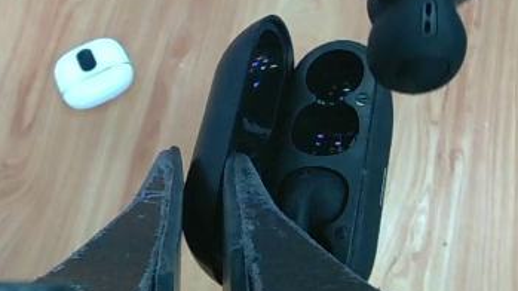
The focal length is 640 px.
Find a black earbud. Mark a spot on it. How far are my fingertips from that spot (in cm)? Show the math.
Where the fingertips would meet: pixel (205, 166), depth ≈ 14.9 cm
Black earbud: pixel (416, 46), depth ≈ 10.0 cm
Ahead = object depth - fingertip depth = 10.0 - 14.9 = -4.9 cm
Right of the fingertips ≈ 3.3 cm
Down from the fingertips ≈ -2.4 cm
Total distance = √(ahead² + right² + down²) = √((-4.9)² + 3.3² + (-2.4)²) = 6.4 cm
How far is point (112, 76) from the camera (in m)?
0.453
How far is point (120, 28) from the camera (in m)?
0.490
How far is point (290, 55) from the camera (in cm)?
15.8
